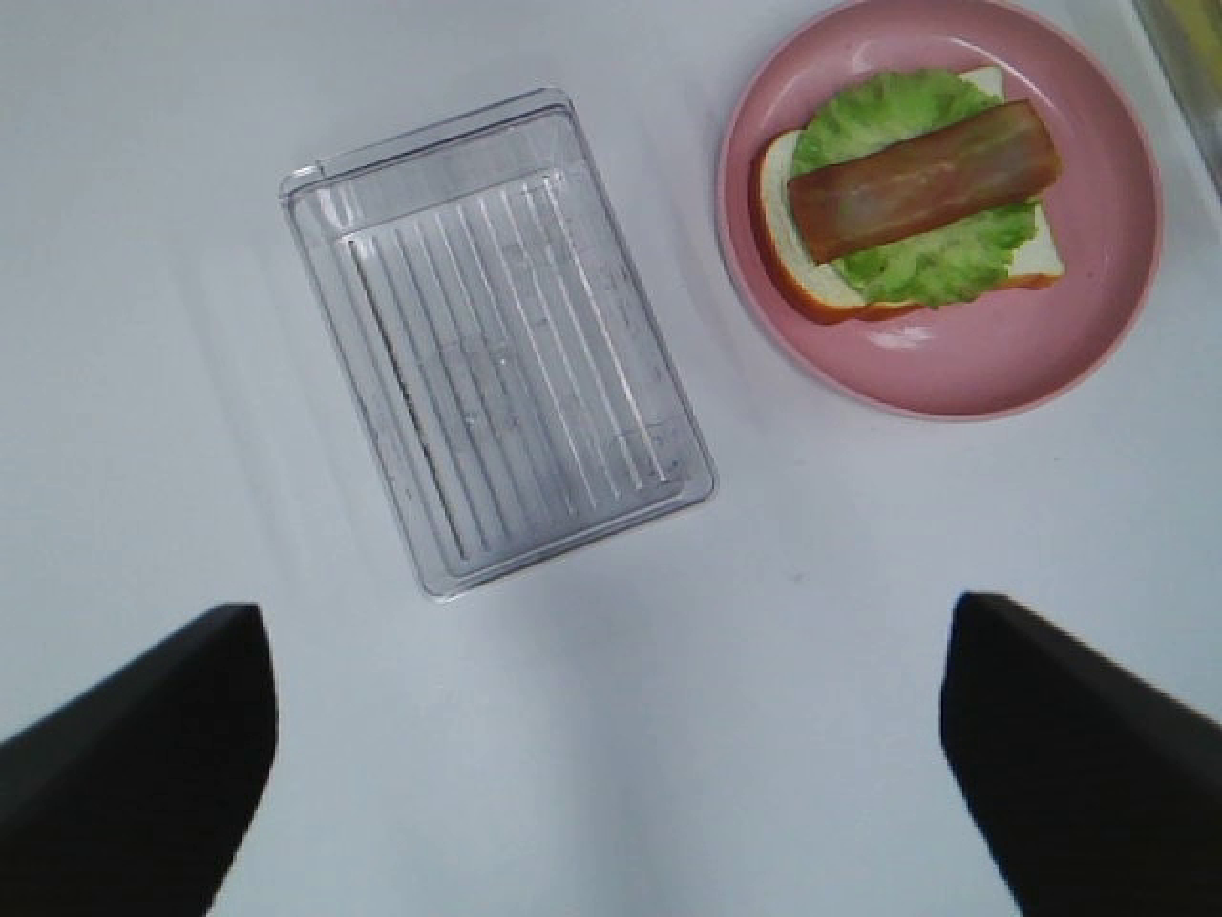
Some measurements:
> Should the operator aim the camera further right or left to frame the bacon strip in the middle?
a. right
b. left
a
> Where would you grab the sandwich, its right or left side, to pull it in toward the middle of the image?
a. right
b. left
b
